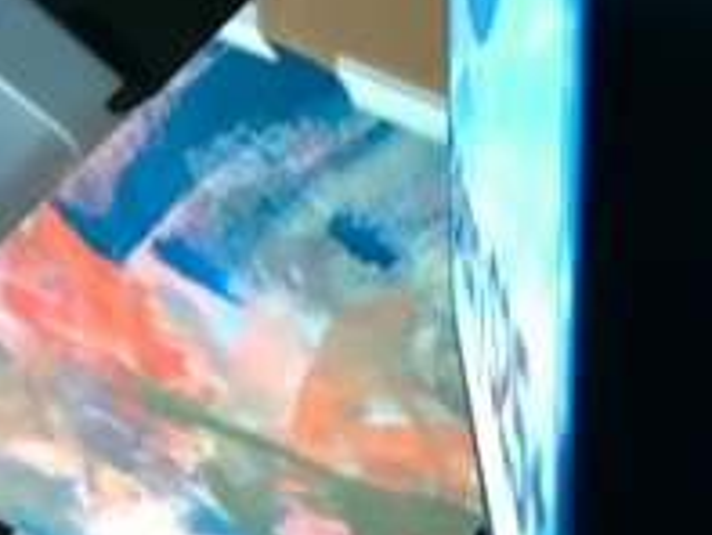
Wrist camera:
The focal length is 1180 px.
The point at x=37, y=70 and the point at x=327, y=124: which is further from the camera?
The point at x=327, y=124
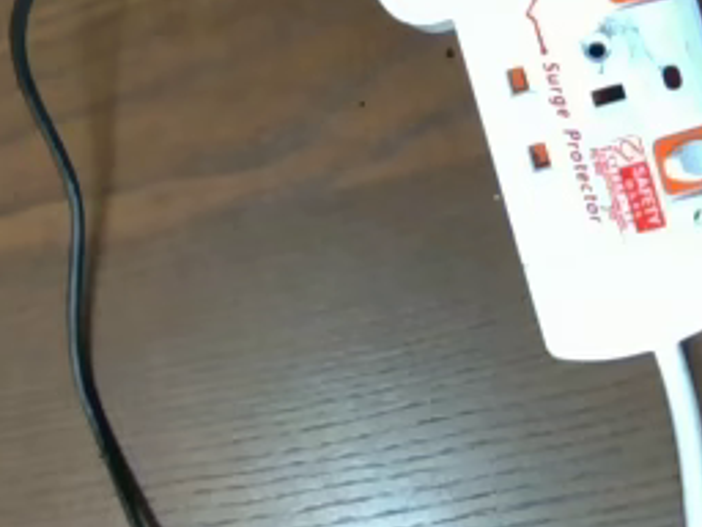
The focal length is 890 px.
The point at x=275, y=231 and the point at x=610, y=26: which is further from the camera?
The point at x=275, y=231
